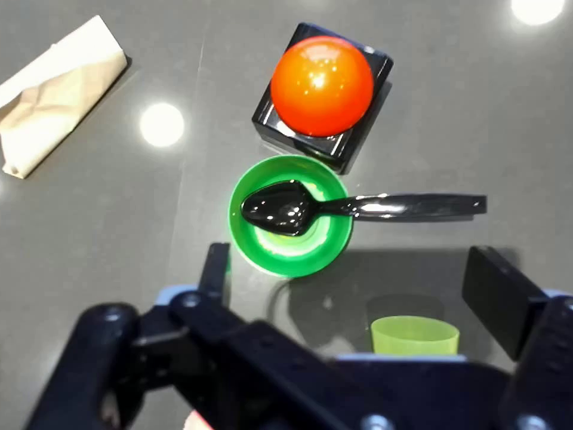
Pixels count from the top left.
<question>Which is farther away in this picture, the orange dome seen at <322, 87> or the black spoon seen at <412, 206>? Reply in plain English.</question>
<answer>Of the orange dome seen at <322, 87> and the black spoon seen at <412, 206>, the one sitting further away is the black spoon.</answer>
<question>What's the length of the vector from the orange dome seen at <322, 87> to the black box seen at <328, 146> in centimetres? Reply in plain English.</question>
<answer>Measured in 3D, the distance from the orange dome seen at <322, 87> to the black box seen at <328, 146> is 6.0 cm.</answer>
<question>Let me know the depth of the black box seen at <328, 146>. In centimetres, please. Reply in plain English.</question>
<answer>The black box seen at <328, 146> sits 40.5 cm from the camera.</answer>
<question>Give me the range from the camera to the spot at pixel <400, 167>. In centimetres, please. Reply in plain English.</question>
<answer>The camera is separated from the spot at pixel <400, 167> by 46.7 cm.</answer>
<question>Am I right that the spot at pixel <569, 49> is closer to the camera than the spot at pixel <325, 54>, or not? (yes/no)</question>
<answer>No.</answer>
<question>Give the depth of the spot at pixel <139, 156> relative to the camera. In centimetres, please. Reply in plain English.</question>
<answer>The distance from the camera to the spot at pixel <139, 156> is 48.3 cm.</answer>
